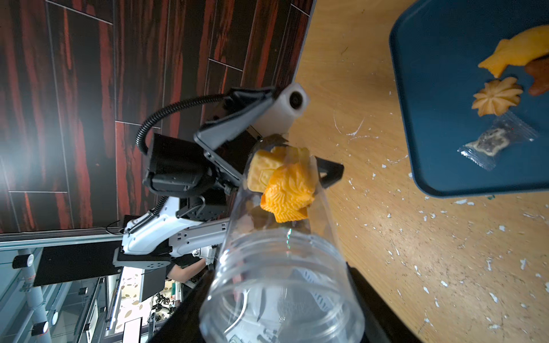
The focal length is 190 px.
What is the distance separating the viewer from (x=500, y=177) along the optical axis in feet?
0.775

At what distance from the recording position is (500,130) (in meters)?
0.231

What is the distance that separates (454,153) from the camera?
27.5cm

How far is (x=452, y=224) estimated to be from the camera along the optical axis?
274 millimetres

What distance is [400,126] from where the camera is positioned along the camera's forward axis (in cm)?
34.4

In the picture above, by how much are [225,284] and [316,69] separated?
589 millimetres

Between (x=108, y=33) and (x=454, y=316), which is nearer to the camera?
(x=454, y=316)

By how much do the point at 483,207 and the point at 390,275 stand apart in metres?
0.174

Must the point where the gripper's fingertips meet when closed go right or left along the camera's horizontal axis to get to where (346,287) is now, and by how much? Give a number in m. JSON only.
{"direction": "right", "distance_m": 0.025}

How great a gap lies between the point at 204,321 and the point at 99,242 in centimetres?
85.8

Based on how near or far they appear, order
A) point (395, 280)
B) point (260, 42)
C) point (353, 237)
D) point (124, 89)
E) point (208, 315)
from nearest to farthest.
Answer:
point (208, 315)
point (395, 280)
point (353, 237)
point (124, 89)
point (260, 42)

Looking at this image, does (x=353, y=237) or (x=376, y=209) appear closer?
(x=376, y=209)

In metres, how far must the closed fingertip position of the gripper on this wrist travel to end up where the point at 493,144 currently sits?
0.308

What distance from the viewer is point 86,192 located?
605 millimetres

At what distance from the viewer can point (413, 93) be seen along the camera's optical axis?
12.84 inches

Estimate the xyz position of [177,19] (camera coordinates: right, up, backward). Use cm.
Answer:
(-27.5, 38.4, -52.3)

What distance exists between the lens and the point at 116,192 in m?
0.640

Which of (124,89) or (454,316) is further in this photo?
(124,89)

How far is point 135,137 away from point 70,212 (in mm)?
308

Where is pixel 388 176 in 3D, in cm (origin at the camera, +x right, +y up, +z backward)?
(20.5, -1.2, -35.7)

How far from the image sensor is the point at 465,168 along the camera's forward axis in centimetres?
26.5

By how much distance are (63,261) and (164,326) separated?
3.001ft

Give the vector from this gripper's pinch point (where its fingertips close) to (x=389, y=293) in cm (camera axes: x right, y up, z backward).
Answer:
(19.9, -15.4, -24.7)

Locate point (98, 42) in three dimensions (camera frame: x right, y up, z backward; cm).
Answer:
(-44.9, 29.8, -48.0)

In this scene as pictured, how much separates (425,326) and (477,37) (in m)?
0.397

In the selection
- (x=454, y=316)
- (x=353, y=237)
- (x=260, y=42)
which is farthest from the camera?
(x=260, y=42)

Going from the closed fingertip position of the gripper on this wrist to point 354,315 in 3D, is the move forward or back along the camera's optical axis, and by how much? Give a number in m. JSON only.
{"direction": "back", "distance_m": 0.028}
